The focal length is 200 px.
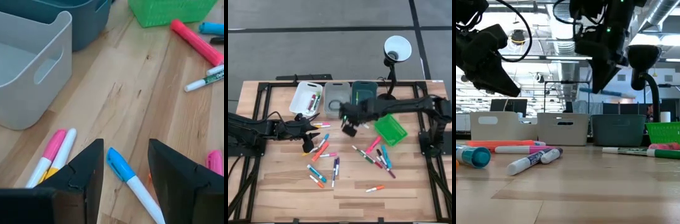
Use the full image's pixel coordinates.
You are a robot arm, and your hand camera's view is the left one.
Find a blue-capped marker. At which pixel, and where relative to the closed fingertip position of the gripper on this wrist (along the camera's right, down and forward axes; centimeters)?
(130,183), offset (1.0, 4.9, 8.7)

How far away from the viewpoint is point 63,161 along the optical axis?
0.21 metres

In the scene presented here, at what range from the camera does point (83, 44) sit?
312 mm

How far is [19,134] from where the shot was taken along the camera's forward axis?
0.23 meters

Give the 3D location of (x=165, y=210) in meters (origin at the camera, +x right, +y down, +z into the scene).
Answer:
(0.022, 0.041, 0.083)

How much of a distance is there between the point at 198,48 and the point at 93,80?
18.0cm

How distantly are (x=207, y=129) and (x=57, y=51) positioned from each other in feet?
0.66

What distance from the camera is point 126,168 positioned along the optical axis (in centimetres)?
20.2

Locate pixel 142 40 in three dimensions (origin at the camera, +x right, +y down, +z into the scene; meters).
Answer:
(0.051, -0.122, 0.346)

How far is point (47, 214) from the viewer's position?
0.04 meters

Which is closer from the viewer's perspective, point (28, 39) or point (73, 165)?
point (73, 165)

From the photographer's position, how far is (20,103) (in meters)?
0.20

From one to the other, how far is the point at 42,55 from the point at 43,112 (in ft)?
0.26

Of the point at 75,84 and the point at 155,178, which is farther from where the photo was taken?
the point at 75,84

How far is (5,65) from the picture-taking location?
0.29m

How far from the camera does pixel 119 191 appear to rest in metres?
0.20

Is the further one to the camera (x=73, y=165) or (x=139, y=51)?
(x=139, y=51)
